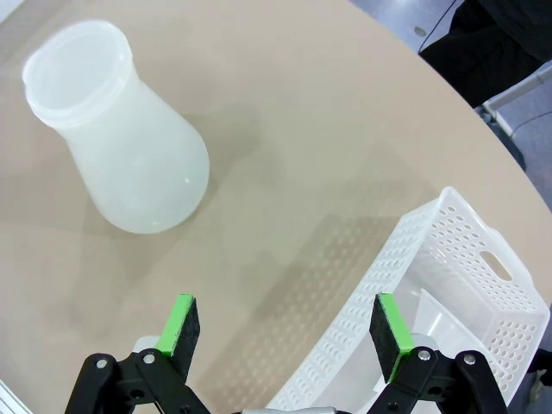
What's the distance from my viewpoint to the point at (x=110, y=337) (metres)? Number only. 0.23
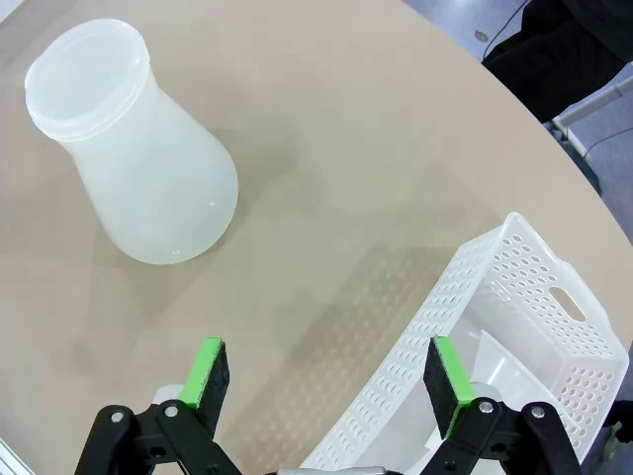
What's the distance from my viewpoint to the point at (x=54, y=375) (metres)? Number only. 0.22
